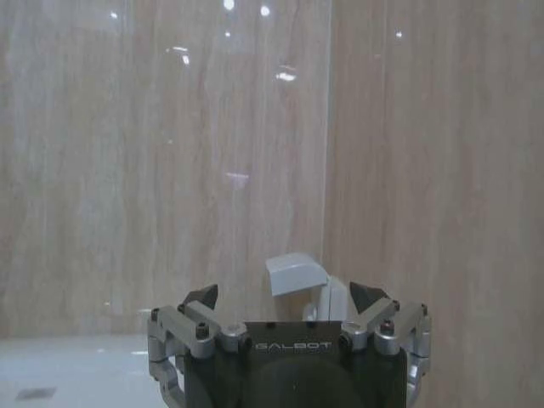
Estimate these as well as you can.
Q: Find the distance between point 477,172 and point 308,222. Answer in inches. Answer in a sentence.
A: The 3D distance between point 477,172 and point 308,222 comes to 15.6 inches.
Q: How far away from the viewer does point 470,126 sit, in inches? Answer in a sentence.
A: Point 470,126 is at a depth of 10.9 inches.
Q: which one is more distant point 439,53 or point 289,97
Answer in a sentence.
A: Given point 439,53 and point 289,97, the farther one from the lens is point 289,97.
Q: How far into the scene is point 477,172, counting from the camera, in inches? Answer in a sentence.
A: The camera's distance to point 477,172 comes out to 10.6 inches.
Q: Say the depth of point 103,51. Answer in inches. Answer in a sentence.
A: Relative to the camera, point 103,51 sits at a depth of 23.4 inches.
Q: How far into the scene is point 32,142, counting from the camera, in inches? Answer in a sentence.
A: Seen from the camera, point 32,142 lies at a depth of 22.4 inches.
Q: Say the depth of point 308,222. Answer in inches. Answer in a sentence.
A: Point 308,222 appears at a camera distance of 25.3 inches.
